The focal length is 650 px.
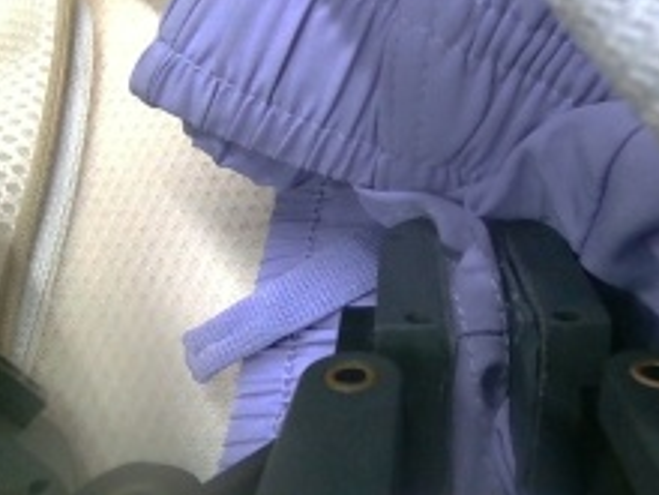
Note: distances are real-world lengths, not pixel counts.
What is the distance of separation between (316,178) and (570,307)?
52mm

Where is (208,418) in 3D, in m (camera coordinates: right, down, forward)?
(-0.023, 0.033, 0.130)

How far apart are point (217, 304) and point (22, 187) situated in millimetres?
59

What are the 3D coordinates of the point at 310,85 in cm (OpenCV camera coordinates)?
(-0.3, -2.4, 9.6)

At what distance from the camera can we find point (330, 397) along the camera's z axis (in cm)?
6.4

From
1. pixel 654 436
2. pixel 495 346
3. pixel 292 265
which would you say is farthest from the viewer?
pixel 292 265

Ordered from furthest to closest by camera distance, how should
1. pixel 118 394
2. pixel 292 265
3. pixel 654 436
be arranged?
1. pixel 118 394
2. pixel 292 265
3. pixel 654 436

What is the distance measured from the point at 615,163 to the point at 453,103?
0.024 meters

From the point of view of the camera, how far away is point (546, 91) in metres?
0.090

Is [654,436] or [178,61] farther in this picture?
[178,61]

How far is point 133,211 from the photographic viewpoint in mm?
153

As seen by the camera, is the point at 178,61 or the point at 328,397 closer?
the point at 328,397

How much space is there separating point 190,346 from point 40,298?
7.0 cm

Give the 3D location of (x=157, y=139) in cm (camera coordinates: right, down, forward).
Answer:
(-4.0, -2.5, 15.8)

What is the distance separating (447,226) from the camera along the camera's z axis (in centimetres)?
9.4

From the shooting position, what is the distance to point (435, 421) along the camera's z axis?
0.074 metres

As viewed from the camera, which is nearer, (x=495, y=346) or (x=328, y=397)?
(x=328, y=397)

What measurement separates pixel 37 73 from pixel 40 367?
7.5 cm

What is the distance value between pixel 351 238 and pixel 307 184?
0.050ft

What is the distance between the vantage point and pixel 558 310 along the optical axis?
0.242 ft

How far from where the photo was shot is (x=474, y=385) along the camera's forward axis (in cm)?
8.3

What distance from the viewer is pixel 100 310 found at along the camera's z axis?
0.485ft

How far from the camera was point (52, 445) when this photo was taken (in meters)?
0.135
